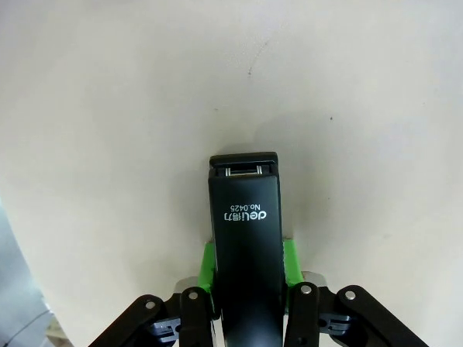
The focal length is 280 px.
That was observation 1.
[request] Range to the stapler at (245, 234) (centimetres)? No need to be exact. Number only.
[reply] 11
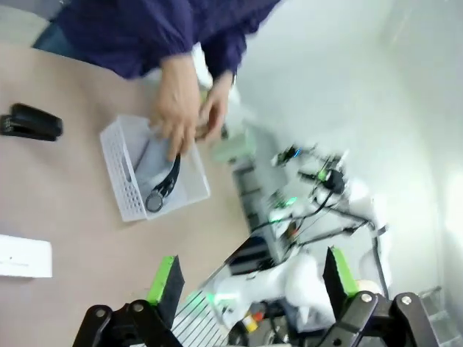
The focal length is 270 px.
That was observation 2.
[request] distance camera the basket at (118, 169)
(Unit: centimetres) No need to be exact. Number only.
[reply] 50
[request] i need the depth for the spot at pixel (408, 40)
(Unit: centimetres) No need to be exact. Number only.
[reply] 273
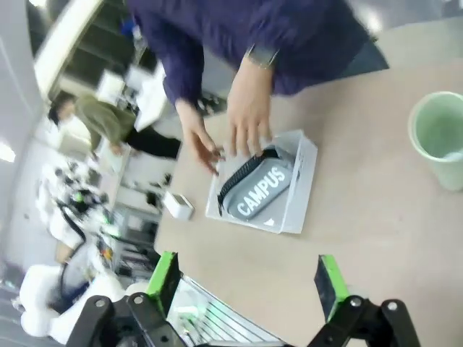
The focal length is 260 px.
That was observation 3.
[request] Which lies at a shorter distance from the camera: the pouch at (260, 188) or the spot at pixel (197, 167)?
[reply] pouch at (260, 188)
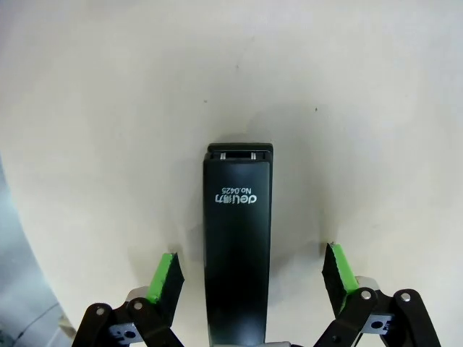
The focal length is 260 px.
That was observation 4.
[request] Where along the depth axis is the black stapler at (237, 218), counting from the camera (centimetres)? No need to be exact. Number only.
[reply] 10
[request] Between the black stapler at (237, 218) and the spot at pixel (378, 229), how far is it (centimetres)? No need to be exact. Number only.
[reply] 10
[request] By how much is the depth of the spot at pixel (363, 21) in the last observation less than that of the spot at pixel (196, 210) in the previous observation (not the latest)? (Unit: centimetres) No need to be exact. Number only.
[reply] 72
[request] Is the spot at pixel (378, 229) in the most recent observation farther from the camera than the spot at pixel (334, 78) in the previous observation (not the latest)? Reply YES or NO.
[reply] NO
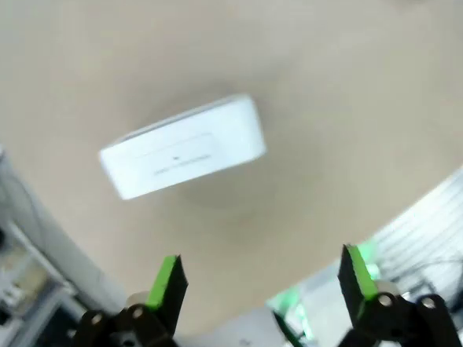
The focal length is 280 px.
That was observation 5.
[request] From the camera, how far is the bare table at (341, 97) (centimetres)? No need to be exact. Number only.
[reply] 27
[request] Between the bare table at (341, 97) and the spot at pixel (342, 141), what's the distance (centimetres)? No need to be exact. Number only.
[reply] 5
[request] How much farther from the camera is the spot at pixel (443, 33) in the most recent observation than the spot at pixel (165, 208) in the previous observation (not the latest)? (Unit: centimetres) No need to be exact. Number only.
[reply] 9
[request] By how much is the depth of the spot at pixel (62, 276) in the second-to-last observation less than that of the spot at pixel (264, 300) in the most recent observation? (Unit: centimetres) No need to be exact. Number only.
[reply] 18
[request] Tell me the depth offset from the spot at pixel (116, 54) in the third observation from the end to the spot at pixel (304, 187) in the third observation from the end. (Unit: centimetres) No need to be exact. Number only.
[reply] -364
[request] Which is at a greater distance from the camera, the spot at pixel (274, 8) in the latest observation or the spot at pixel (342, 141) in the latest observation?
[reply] spot at pixel (342, 141) in the latest observation
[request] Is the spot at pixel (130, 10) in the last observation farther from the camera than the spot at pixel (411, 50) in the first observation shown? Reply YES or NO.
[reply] YES
